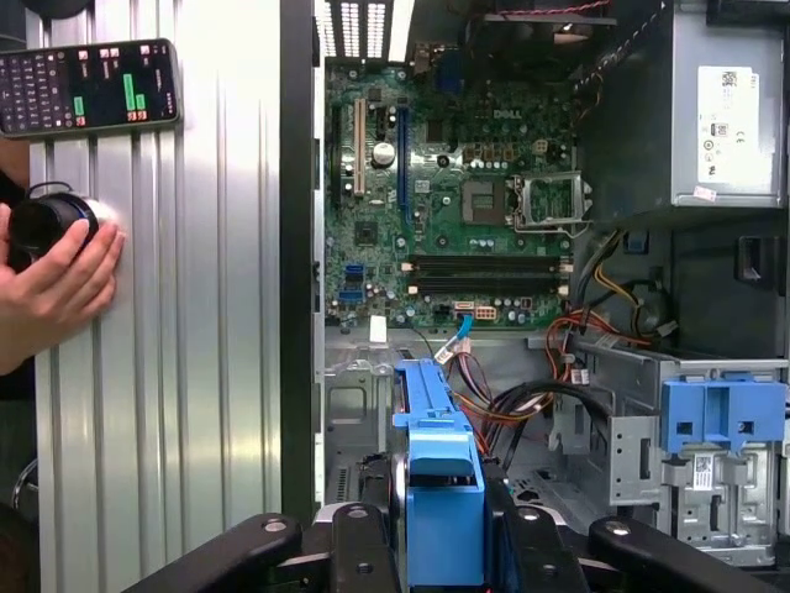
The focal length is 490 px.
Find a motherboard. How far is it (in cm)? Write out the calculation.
Position in the image: (457, 190)
Opposite edges: (455, 85), (455, 324)
Span in pixels = 324 - 85 = 239 px
Actual span: about 22.3 cm
Distance = focal length * actual span / span in pixels = 490 * 22.3 / 239 = 45.7 cm
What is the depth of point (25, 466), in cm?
112.7
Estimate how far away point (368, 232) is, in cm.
45.3
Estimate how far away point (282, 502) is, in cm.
30.1
